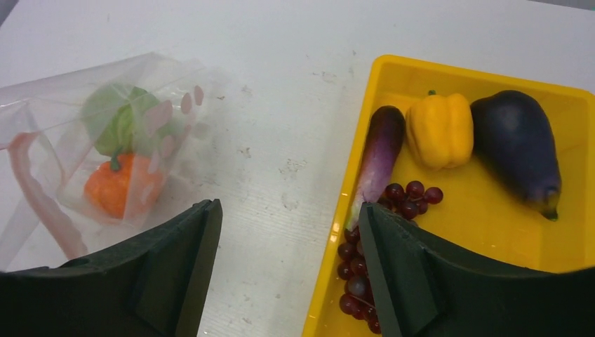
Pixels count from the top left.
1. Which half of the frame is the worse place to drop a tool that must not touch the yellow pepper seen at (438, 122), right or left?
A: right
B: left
A
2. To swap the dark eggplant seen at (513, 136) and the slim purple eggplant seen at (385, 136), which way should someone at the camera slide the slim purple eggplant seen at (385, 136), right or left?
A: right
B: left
A
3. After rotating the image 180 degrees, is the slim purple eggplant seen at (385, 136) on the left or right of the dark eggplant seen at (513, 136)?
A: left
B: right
B
